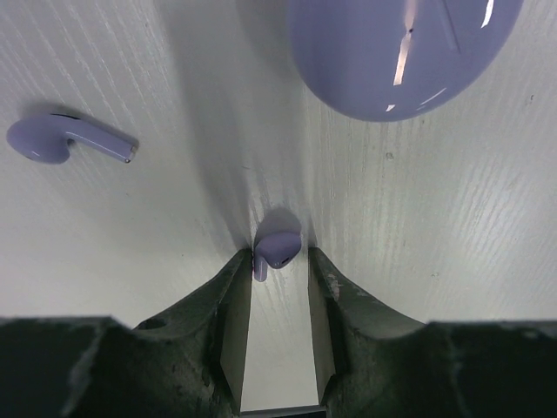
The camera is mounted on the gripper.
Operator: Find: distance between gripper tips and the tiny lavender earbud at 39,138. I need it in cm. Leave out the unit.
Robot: 9.4
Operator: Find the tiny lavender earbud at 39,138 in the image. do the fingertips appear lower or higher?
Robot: lower
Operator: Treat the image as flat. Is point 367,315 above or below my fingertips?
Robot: below
